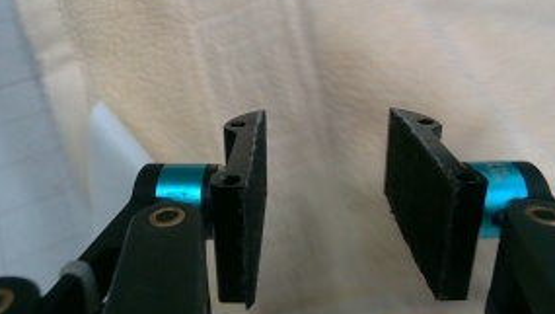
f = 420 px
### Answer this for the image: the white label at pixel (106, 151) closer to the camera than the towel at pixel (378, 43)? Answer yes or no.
Yes

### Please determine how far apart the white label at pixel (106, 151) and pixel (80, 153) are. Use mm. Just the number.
17

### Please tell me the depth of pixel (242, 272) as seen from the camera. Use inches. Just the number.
3.1

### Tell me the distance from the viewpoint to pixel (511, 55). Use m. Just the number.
0.210

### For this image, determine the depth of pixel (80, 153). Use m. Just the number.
0.169

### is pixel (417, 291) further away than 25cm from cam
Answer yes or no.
No

